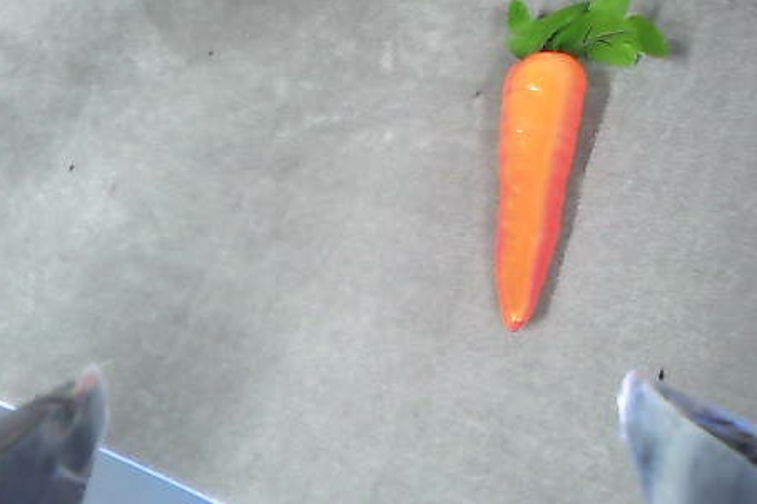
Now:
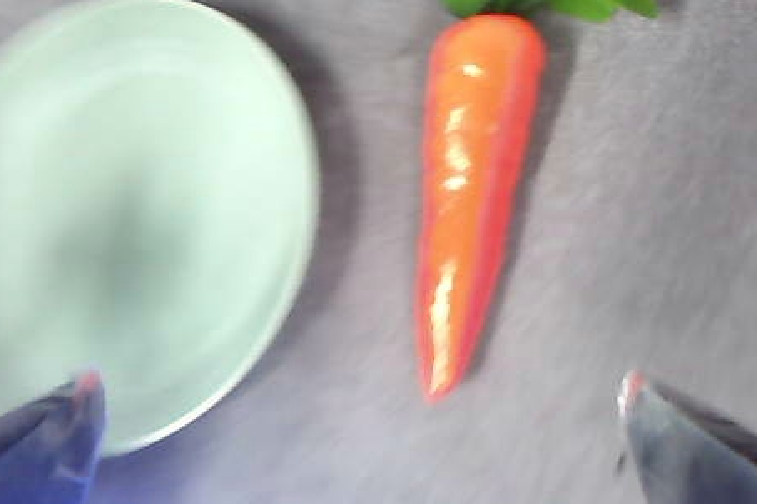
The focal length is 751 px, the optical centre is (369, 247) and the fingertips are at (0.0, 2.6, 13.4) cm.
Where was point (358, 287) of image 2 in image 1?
[444, 261]
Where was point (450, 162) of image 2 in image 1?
[519, 155]
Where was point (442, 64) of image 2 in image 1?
[510, 87]
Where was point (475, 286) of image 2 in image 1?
[540, 246]
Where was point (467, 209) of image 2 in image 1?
[533, 189]
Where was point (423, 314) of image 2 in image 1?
[500, 265]
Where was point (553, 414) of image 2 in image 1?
[606, 345]
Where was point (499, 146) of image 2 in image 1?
[556, 143]
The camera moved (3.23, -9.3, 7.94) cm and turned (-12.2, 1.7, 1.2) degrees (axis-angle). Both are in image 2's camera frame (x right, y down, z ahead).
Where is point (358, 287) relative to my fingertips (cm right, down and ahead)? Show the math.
In image 1: (444, 261)
Lens distortion: small
Without the rotation = (444, 261) rotated by (12.2, -1.7, -1.2) degrees = (421, 98)
Parallax in y = 98 - 287 = -189 px
Pixels from centre = 98 - 247 = -149 px
Depth = (focal length * move down - pixels from centre * move ahead) / parallax = (751 * (-9.3) - (-149) * 7.94) / (-189) = (-6984.3 - (-1183.06)) / (-189) = -5801.24 / (-189) = 30.7 cm
Right of the camera = (x - centre x) * depth / focal length = (358 - 369) * 30.7 / 751 = -0.4 cm
Down from the camera = (y - centre y) * depth / focal length = (287 - 247) * 30.7 / 751 = 1.6 cm
From the fingertips = (right, down, depth) - fingertips = (-0.4, 1.6, 30.7) - (0.0, 2.6, 13.4) = (-0.4, -1.0, 17.3) cm
Between the fingers? no
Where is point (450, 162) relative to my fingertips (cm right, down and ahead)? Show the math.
In image 1: (519, 155)
Lens distortion: small
Without the rotation = (519, 155) rotated by (12.2, -1.7, -1.2) degrees = (499, -16)
Parallax in y = -16 - 162 = -178 px
Pixels from centre = -16 - 247 = -263 px
Depth = (focal length * move down - pixels from centre * move ahead) / parallax = (751 * (-9.3) - (-263) * 7.94) / (-178) = (-6984.3 - (-2088.22)) / (-178) = -4896.08 / (-178) = 27.5 cm
Right of the camera = (x - centre x) * depth / focal length = (450 - 369) * 27.5 / 751 = 3.0 cm
Down from the camera = (y - centre y) * depth / focal length = (162 - 247) * 27.5 / 751 = -3.1 cm
From the fingertips = (right, down, depth) - fingertips = (3.0, -3.1, 27.5) - (0.0, 2.6, 13.4) = (3.0, -5.7, 14.1) cm
Between the fingers? no
